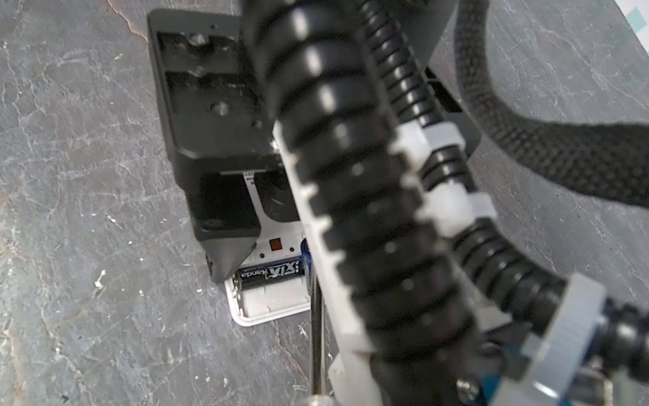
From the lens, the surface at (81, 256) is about 171 mm away.
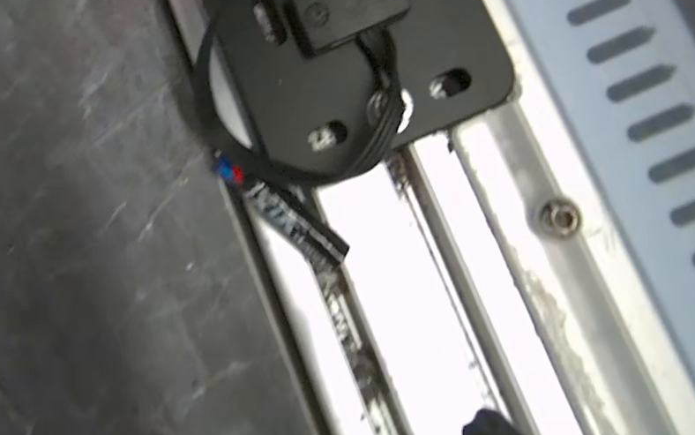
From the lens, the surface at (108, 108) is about 163 mm away.
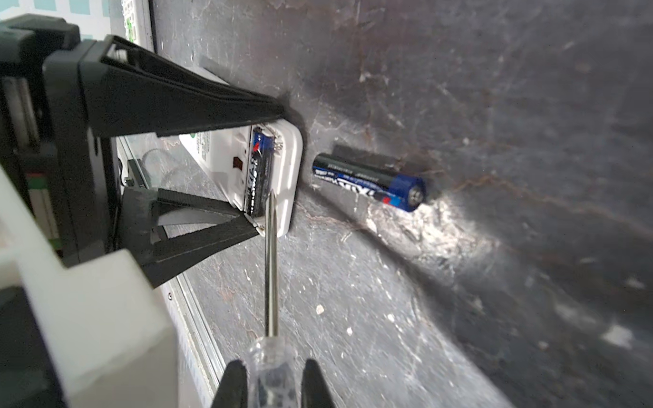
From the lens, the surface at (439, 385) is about 110 mm away.
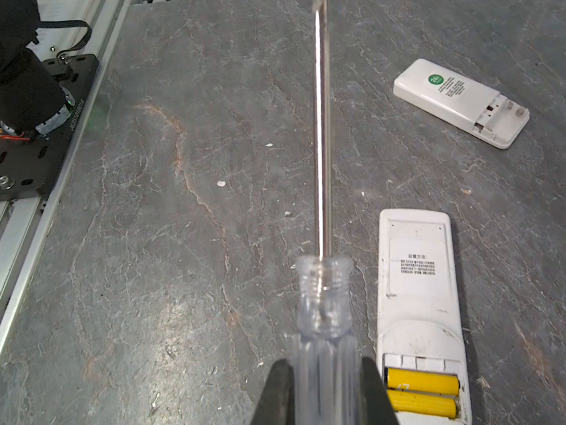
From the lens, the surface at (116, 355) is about 272 mm away.
